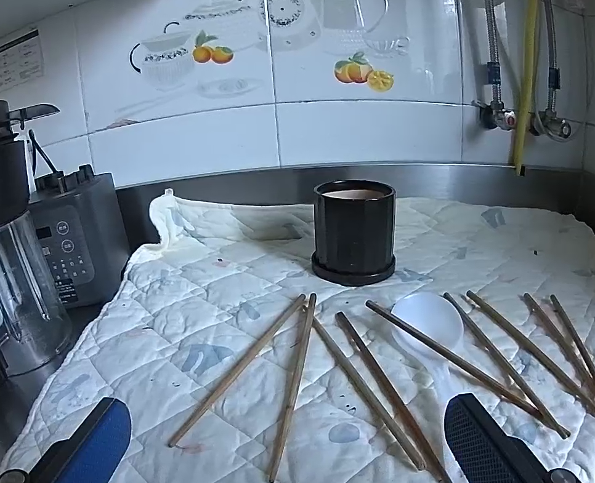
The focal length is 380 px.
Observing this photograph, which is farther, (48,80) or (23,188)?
(48,80)

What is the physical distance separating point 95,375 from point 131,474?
0.14m

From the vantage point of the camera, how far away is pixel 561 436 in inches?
8.37

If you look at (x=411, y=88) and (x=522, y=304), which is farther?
(x=411, y=88)

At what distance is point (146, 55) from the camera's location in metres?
0.55

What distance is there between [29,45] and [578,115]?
3.597 ft

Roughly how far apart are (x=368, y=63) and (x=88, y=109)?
48.4cm

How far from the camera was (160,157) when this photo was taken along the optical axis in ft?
2.01

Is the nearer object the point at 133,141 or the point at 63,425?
the point at 63,425

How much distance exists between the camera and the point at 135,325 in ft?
1.33

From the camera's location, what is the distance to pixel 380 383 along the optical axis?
0.994ft

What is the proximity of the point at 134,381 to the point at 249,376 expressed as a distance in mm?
111

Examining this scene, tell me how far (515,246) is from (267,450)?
1.703 feet

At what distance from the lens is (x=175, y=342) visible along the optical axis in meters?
0.37

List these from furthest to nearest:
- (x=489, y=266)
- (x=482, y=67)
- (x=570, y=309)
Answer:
(x=482, y=67), (x=489, y=266), (x=570, y=309)

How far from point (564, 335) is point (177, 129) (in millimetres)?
631

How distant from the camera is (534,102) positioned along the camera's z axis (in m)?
0.59

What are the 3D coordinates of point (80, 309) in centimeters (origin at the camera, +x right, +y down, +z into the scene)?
(-30.0, 8.7, 45.8)

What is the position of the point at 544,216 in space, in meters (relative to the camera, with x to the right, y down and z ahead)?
(0.486, -0.064, 0.632)

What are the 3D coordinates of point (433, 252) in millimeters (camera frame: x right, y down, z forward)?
(208, 14, 555)

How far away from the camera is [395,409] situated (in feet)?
0.90

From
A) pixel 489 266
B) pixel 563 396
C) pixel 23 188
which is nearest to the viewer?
pixel 563 396

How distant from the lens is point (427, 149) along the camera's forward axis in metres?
0.64
